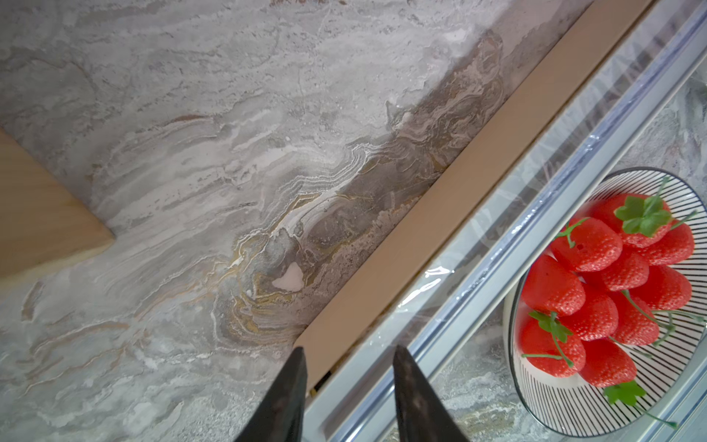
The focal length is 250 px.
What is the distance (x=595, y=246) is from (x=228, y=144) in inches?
10.17

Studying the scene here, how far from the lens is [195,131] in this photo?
15.0 centimetres

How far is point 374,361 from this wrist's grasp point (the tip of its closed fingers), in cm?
3.7

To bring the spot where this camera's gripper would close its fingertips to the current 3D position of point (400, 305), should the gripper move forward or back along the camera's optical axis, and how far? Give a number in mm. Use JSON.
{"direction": "forward", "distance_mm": 30}

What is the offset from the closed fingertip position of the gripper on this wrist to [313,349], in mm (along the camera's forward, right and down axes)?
(56, -23, 25)

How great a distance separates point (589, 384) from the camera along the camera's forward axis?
206mm

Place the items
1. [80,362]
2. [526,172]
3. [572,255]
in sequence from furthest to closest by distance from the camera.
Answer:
[572,255] > [80,362] > [526,172]

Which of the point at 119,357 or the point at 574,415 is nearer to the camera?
the point at 119,357

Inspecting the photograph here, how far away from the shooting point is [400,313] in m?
0.126

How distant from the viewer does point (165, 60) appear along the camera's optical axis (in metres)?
0.143

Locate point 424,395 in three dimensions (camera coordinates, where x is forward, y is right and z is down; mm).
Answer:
(69, 20, 47)

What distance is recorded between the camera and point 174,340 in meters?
0.163

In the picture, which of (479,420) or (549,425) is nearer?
(549,425)

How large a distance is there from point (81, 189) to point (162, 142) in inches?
1.99

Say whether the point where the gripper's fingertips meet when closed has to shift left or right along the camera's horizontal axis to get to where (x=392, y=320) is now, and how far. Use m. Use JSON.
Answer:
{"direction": "right", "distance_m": 0.021}

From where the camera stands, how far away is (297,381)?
78 millimetres

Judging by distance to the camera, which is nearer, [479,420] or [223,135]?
[223,135]

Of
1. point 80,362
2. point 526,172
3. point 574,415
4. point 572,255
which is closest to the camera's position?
point 526,172

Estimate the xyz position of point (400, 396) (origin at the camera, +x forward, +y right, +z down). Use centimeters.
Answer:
(8.6, 1.7, 5.8)

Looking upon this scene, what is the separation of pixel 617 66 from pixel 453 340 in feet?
0.538

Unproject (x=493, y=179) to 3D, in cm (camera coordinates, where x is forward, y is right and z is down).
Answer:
(13.4, 7.7, -1.9)

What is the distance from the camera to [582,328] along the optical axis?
190mm

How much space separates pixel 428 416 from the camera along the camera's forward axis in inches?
2.46

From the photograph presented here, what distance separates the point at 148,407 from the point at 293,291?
118 millimetres

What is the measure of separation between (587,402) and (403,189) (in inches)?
9.50

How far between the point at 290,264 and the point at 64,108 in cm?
14.9

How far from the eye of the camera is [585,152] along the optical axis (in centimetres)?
13.4
